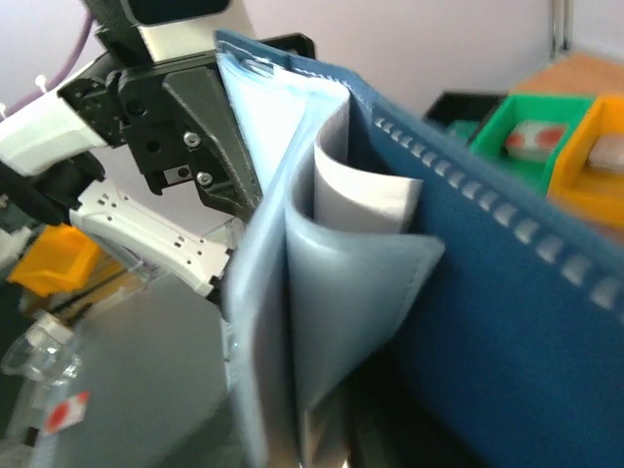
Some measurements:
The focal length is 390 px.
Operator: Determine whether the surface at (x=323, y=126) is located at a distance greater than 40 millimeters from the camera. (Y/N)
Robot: Y
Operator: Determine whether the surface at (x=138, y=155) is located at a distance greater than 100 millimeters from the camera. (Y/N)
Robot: Y
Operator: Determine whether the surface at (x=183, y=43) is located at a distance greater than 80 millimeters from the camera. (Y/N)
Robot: Y
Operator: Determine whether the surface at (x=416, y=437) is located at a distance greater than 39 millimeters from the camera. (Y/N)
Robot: Y
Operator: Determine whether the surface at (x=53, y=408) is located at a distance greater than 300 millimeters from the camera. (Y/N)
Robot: Y
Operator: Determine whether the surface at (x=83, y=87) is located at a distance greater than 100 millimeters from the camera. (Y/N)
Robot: Y
